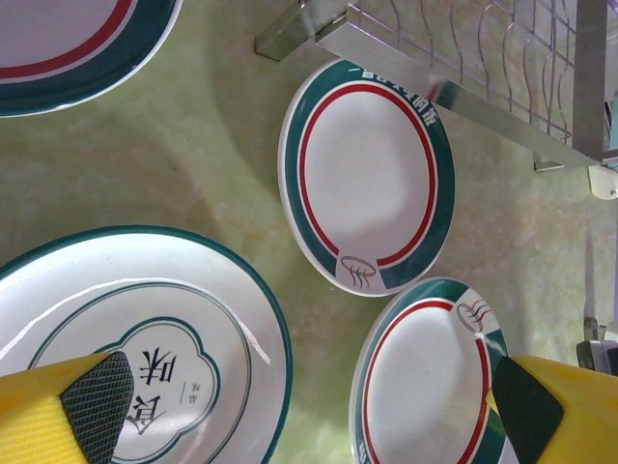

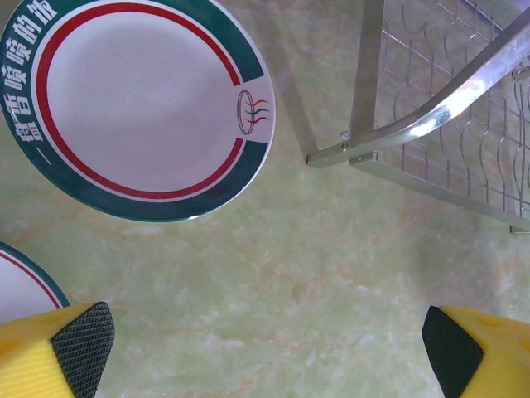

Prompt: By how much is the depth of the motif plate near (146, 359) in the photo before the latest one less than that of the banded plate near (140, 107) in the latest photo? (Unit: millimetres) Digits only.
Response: 54

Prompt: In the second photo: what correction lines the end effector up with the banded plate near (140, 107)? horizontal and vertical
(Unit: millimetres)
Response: 104 left, 10 up

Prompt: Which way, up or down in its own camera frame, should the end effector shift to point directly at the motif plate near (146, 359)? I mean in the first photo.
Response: down

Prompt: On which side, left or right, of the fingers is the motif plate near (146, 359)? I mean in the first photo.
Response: left

